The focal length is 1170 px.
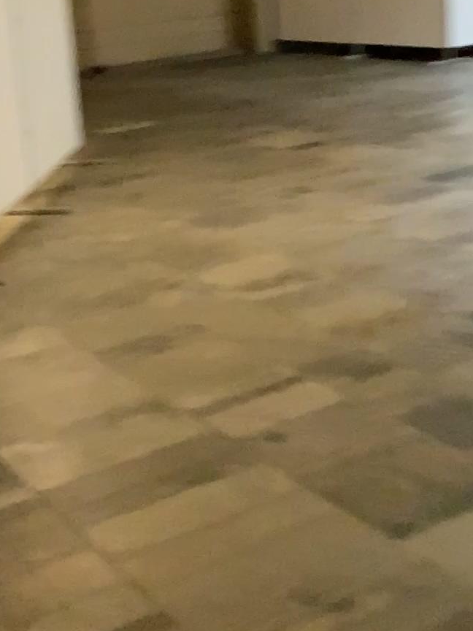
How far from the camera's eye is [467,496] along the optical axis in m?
3.13

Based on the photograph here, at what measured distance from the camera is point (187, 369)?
4.06 metres

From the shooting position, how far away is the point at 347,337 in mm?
4249

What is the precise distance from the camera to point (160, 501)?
10.5 feet

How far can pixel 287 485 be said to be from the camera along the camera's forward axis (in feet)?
10.7

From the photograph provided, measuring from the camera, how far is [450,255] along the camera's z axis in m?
5.00

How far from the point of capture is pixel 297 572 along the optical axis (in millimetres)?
2838
